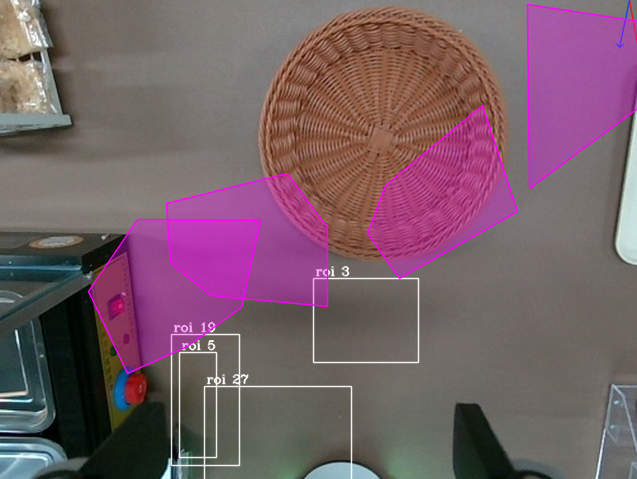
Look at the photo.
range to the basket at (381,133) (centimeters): 62.2
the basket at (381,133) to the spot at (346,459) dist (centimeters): 50.3
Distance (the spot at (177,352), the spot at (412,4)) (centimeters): 57.5
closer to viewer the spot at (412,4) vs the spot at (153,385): spot at (412,4)
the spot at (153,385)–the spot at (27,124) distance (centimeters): 40.3
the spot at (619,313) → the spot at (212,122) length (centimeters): 61.8
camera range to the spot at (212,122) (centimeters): 65.4
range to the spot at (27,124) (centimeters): 58.3
